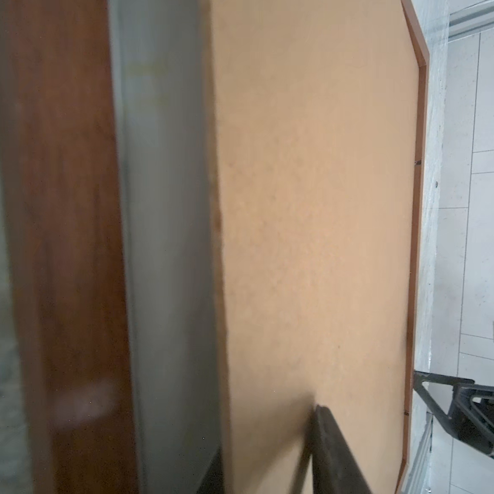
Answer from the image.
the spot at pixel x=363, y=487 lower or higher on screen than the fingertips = lower
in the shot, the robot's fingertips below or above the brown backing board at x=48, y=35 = below
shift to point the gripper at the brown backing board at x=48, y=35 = left by 1.8 in / up by 3.9 in
